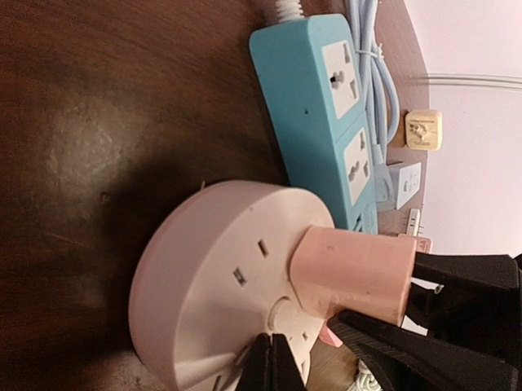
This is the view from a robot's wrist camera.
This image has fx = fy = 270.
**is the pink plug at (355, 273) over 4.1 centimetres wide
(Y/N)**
N

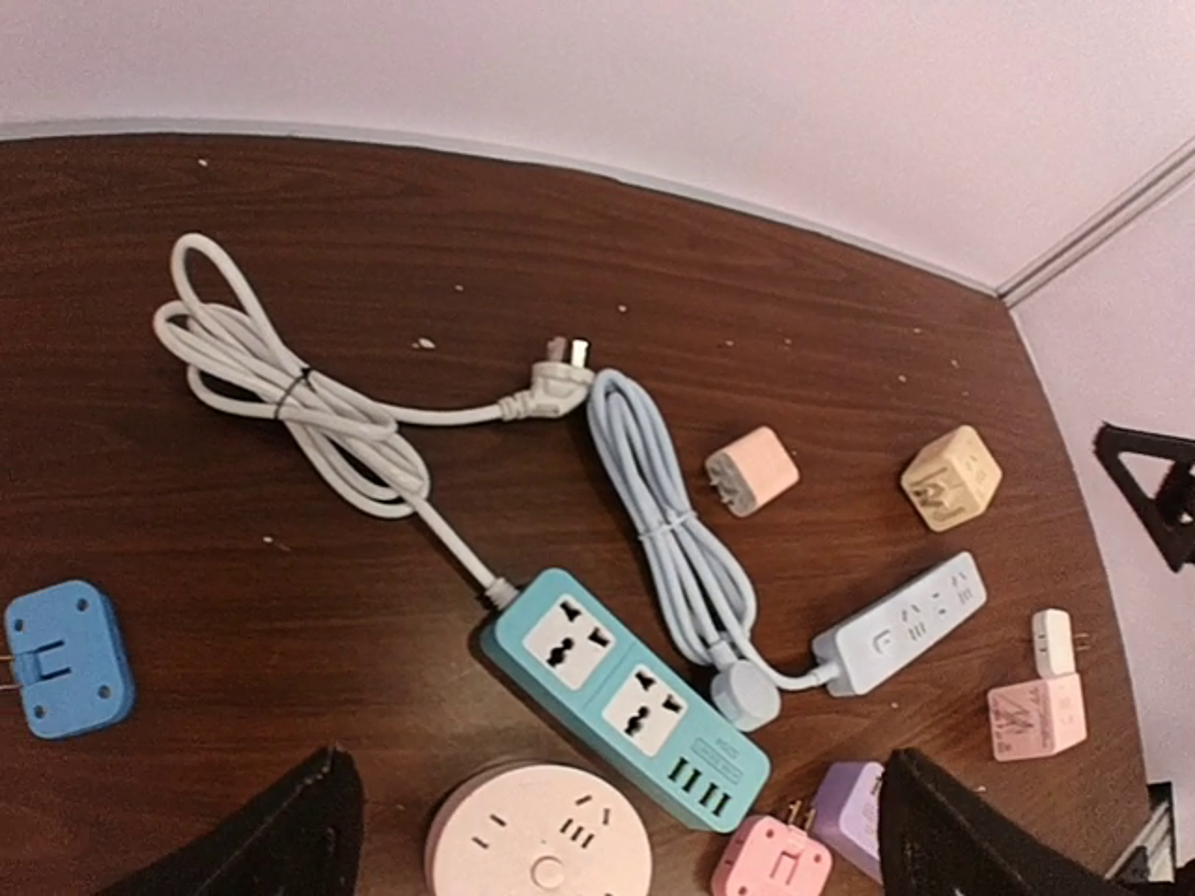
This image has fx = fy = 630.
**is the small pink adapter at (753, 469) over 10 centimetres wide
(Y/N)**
N

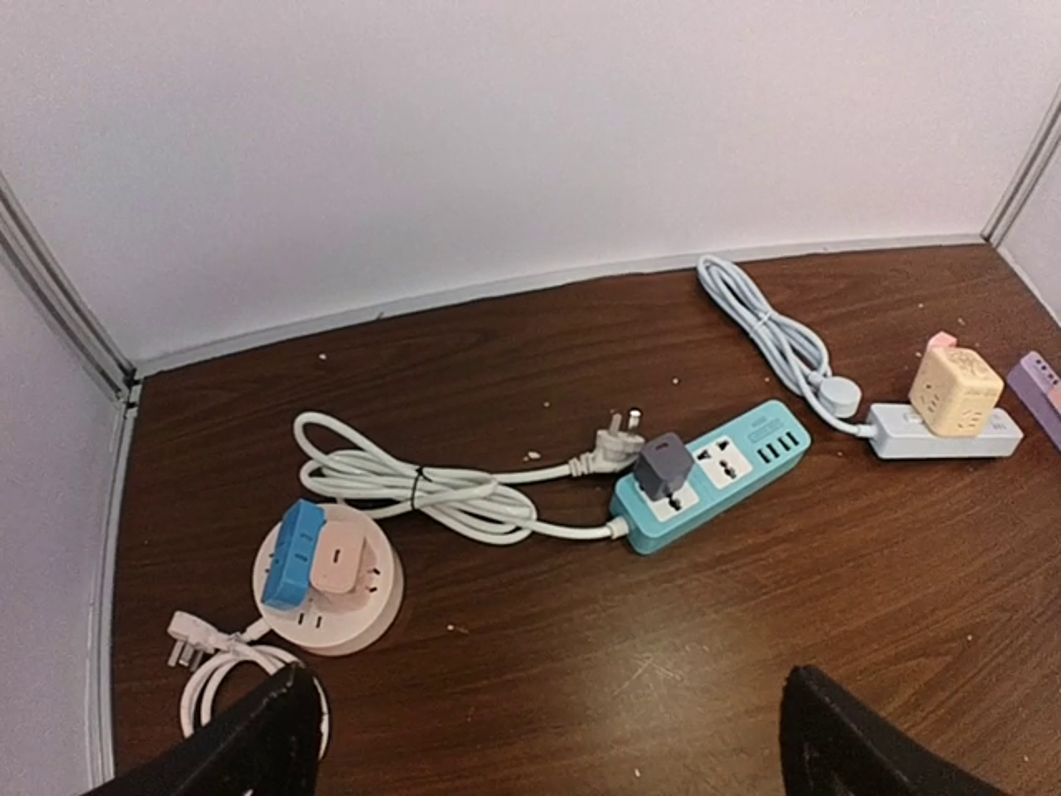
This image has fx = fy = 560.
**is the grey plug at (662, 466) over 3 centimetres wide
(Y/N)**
Y

